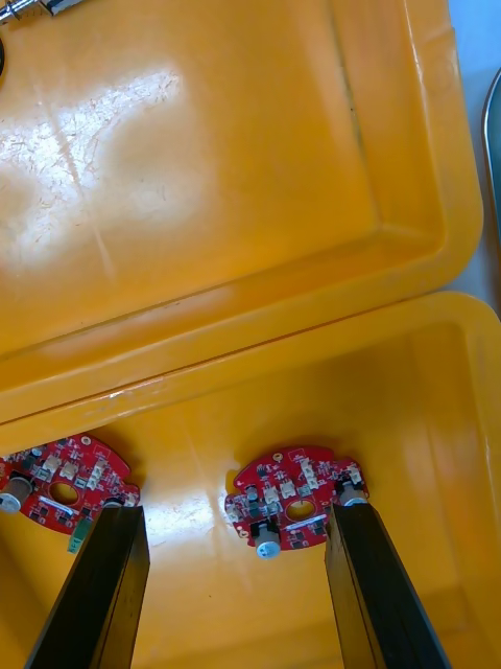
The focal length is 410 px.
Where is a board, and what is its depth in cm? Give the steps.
Pixel: (294, 496)
Edges: (232, 523), (361, 472)
Apparent size = sqrt((361 - 232)^2 + (523 - 472)^2) = 139 px
True size ≈ 9.0 cm
Depth = focal length * true size / apparent size = 410 * 9.0 / 139 = 26.5 cm
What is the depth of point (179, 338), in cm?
17.8
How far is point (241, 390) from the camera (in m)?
0.255
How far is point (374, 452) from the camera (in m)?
0.267
